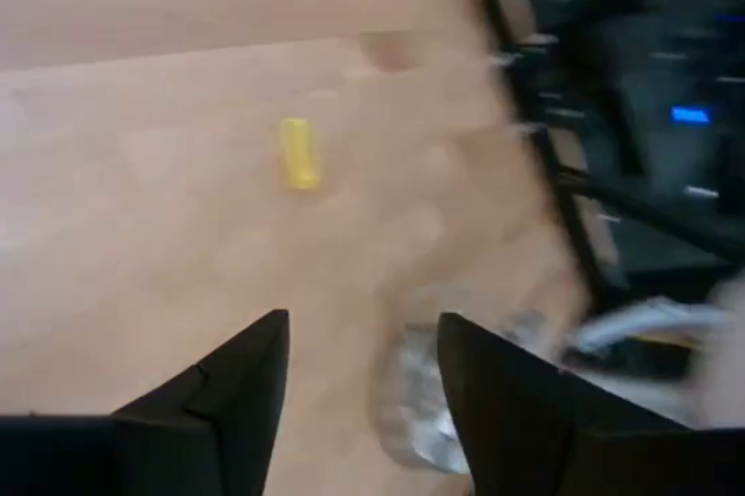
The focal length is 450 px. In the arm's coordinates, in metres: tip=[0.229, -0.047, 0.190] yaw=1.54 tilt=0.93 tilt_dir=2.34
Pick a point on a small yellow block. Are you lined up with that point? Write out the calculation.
Small yellow block: pixel (295, 137)
Going straight down, the gripper lands at: (94, 352)
Offset right in the picture ≈ 0.137 m
Offset up in the picture ≈ 0.186 m
Picture right, in the arm's axes = (cos(yaw), sin(yaw)) = (cos(1.54), sin(1.54)) = (0.031, 1.000)
Picture up, in the arm's axes = (-sin(yaw), cos(yaw)) = (-1.000, 0.031)
Move = offset right × picture right + offset up × picture up = 0.137 × (0.031, 1.000) + 0.186 × (-1.000, 0.031) = (-0.182, 0.143) m
Goal = tip + move = (0.229, -0.047) + (-0.182, 0.143) = (0.047, 0.096) m
Distance to move = √((-0.182)² + 0.143²) = 0.231 m
Lined up (within 0.02 m)? 0.231 ≥ 0.02, so no
